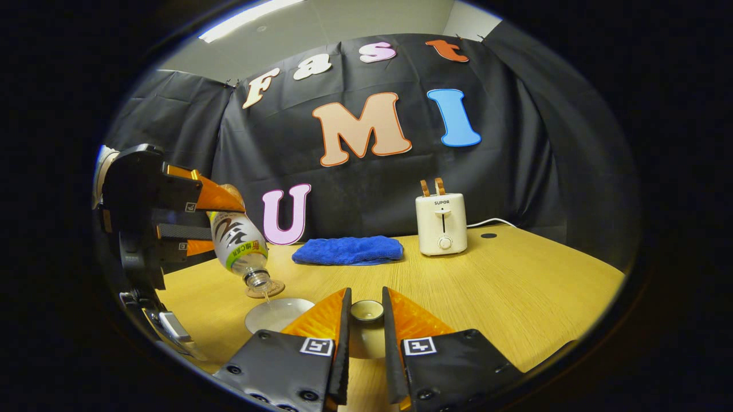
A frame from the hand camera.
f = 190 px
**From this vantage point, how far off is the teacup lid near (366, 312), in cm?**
12.2 cm.

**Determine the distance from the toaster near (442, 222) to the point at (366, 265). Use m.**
0.230 m.

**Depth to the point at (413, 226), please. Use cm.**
73.3 cm.

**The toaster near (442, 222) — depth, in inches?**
16.9 in.

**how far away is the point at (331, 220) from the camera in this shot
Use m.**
0.807 m.

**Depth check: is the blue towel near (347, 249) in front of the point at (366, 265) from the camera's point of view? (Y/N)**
N.

